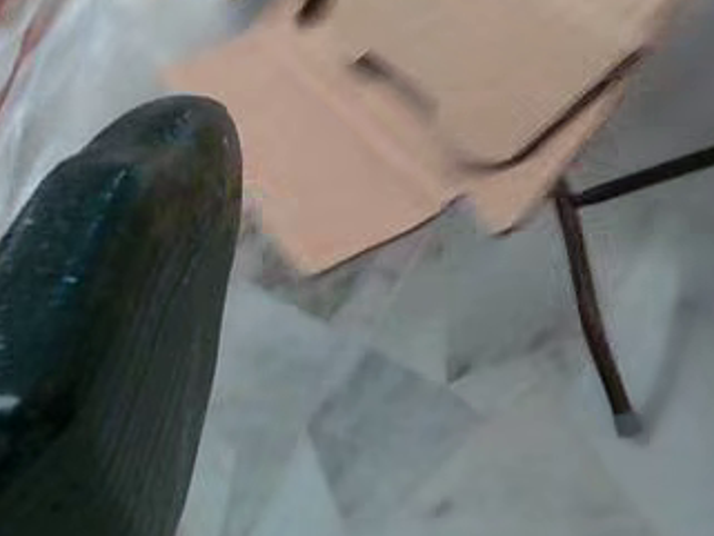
**Question:** depth from camera for pixel (481, 78)
Roughly is fine.
**Answer:** 16 cm

**Question:** closer to camera: pixel (72, 239) or pixel (492, 85)?
**Answer:** pixel (72, 239)

**Question:** Which of these two is further from the camera: pixel (486, 390), pixel (368, 181)?
**Answer:** pixel (486, 390)

